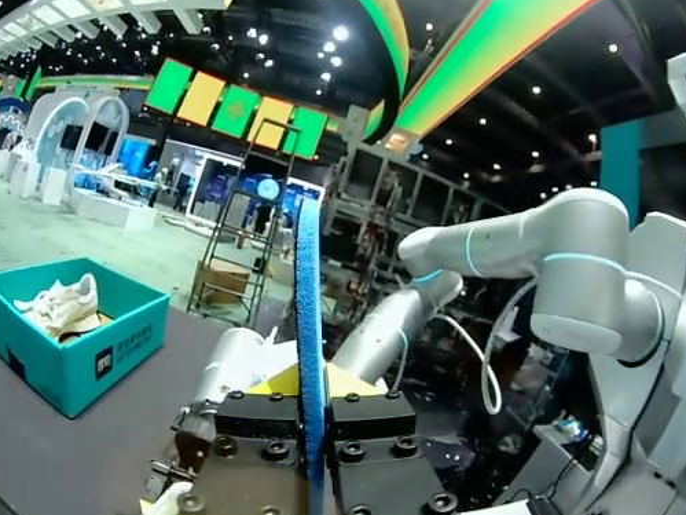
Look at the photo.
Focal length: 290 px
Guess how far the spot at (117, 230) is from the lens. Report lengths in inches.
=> Depth: 147.5in.
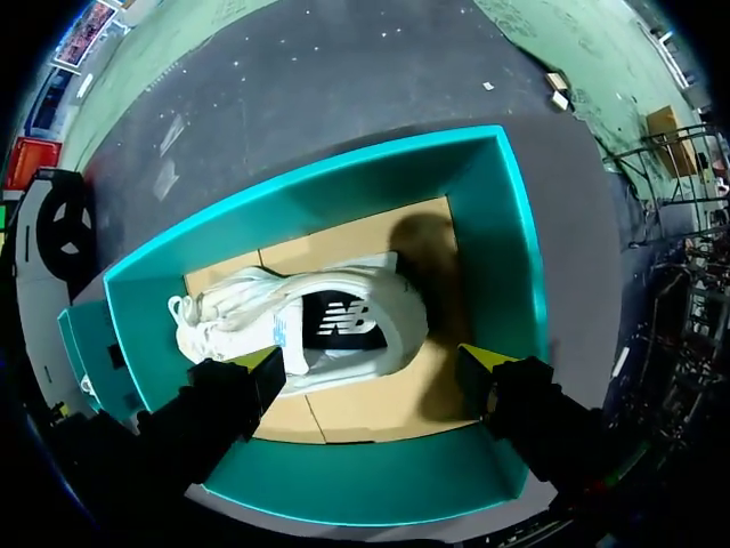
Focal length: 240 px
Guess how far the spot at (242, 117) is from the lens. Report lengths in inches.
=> Depth: 10.1in.
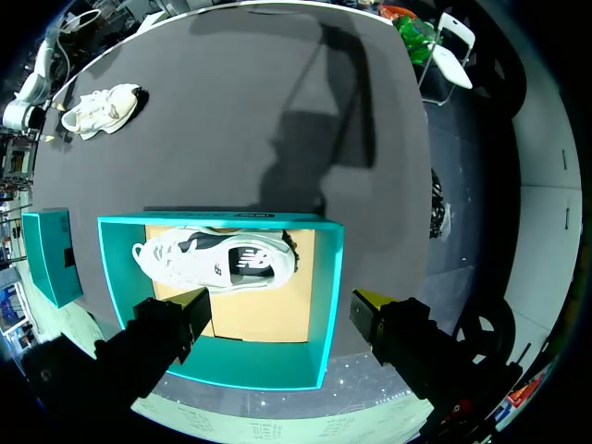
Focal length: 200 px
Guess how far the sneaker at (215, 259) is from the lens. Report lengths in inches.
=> Depth: 10.0in.
